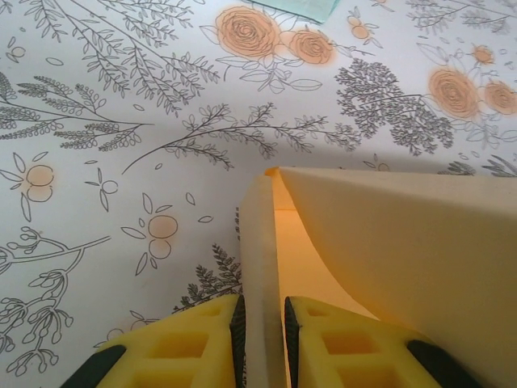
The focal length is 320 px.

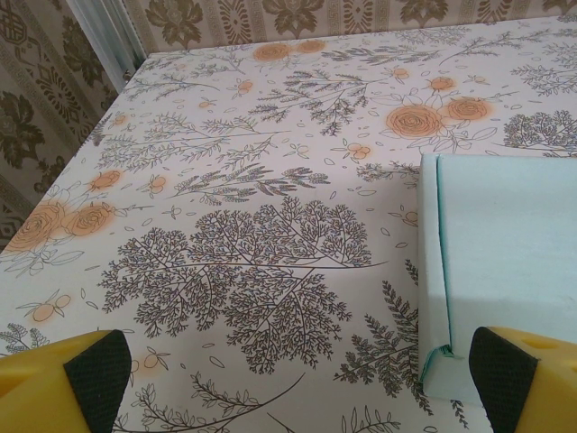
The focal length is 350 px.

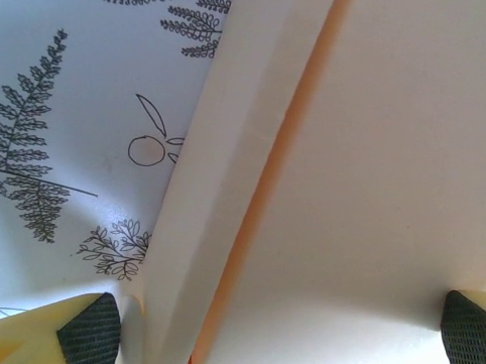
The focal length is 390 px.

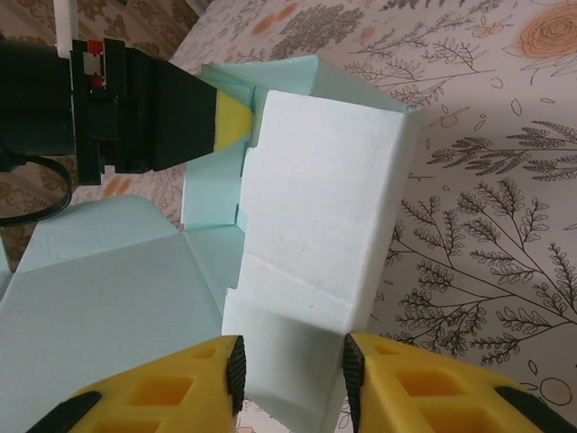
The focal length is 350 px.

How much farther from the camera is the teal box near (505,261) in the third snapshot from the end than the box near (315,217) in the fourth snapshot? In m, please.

0.039

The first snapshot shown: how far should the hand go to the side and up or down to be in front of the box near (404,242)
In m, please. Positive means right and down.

0.029, -0.033

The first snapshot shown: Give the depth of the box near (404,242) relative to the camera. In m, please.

0.068

